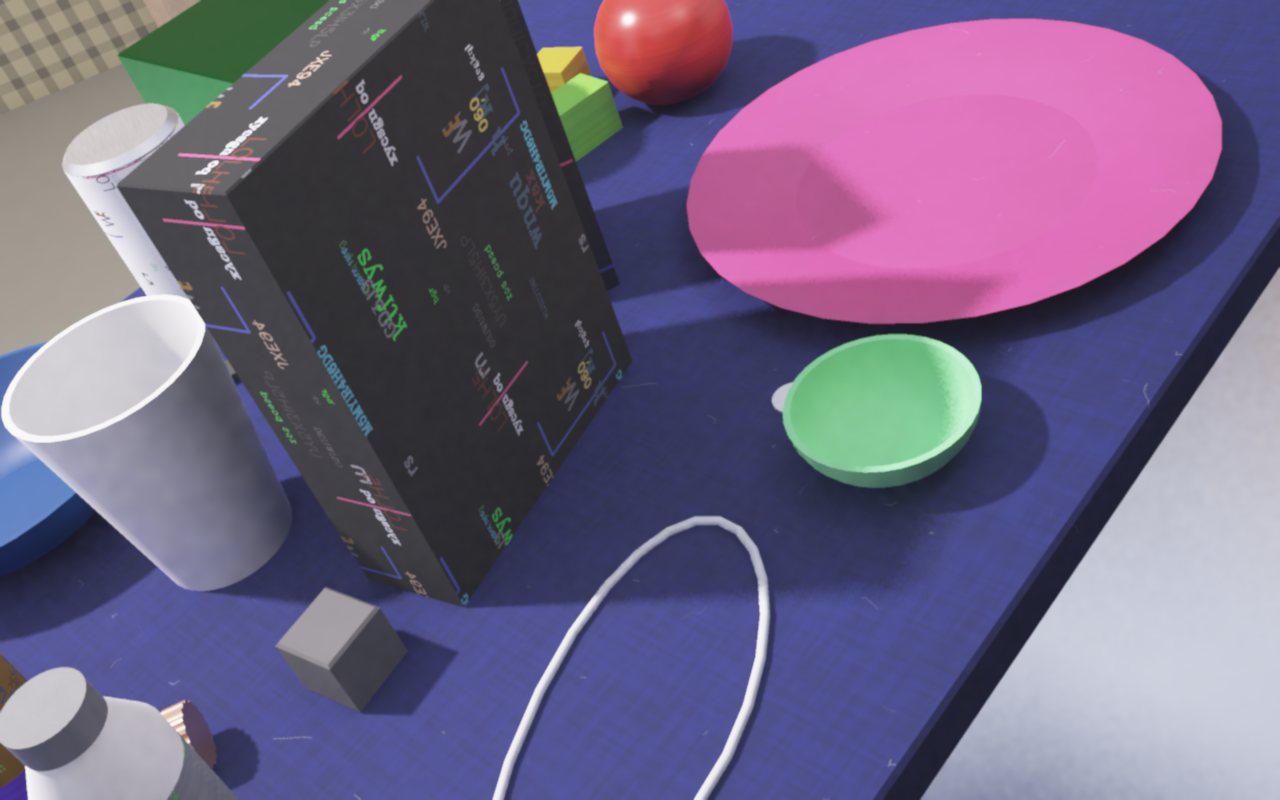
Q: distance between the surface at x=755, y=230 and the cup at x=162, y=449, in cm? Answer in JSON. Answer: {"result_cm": 30.6}
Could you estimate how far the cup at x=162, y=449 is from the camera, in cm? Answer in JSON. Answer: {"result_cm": 53.1}
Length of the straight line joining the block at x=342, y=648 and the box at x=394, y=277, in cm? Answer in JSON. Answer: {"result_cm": 14.5}
